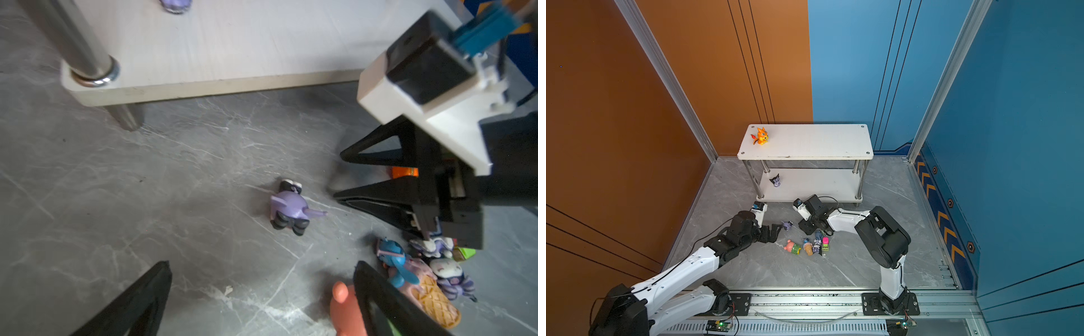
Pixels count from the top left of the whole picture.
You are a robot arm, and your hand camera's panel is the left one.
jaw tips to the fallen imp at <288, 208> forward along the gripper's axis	7 centimeters
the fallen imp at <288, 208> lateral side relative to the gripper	Right
